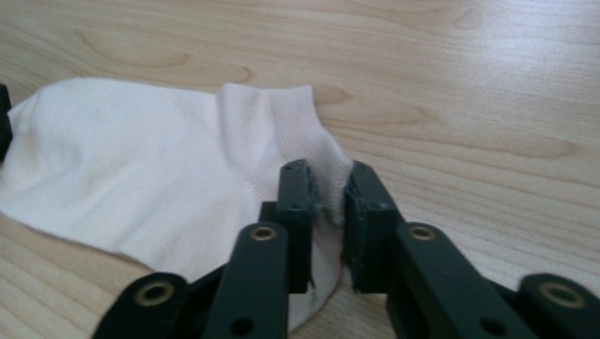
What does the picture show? It shows a black gripper with its jaws at the ribbed end of what looks like a white sock on a light wood-grain surface.
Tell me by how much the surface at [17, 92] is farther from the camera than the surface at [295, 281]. 10.8cm
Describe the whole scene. A white piece of fabric with a ribbed edge, which looks like a sock, lies on a light wood-grain surface. The black jaws of a gripper reach in from the bottom and are at the ribbed end of the fabric. Part of another black object is just visible at the left edge.
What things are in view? A white sock-like piece of fabric, a black gripper, part of another black object at the left edge, and a light wood-grain surface.
